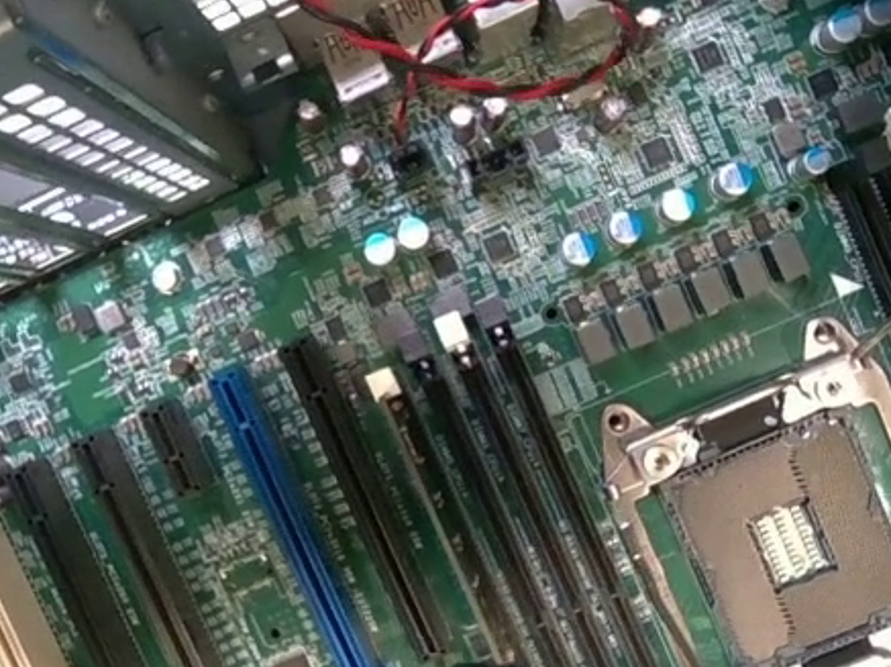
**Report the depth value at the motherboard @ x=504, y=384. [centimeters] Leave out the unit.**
21.0

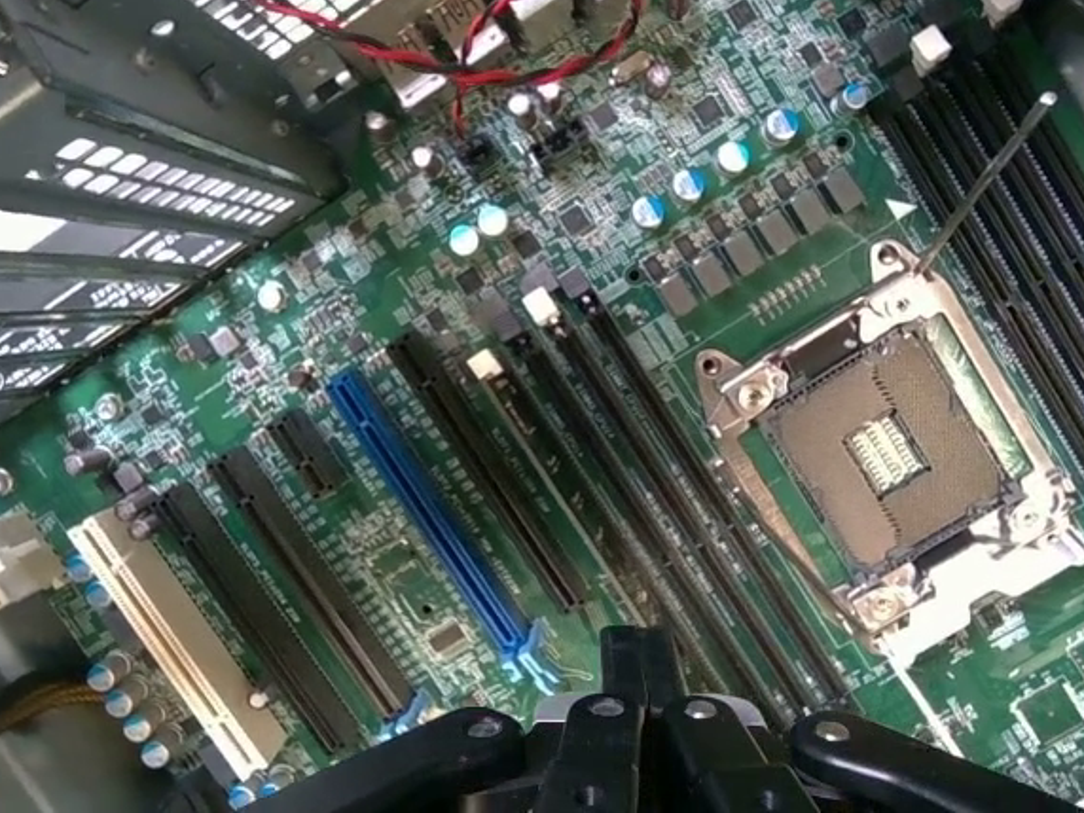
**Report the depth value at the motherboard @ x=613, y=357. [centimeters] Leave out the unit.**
20.3

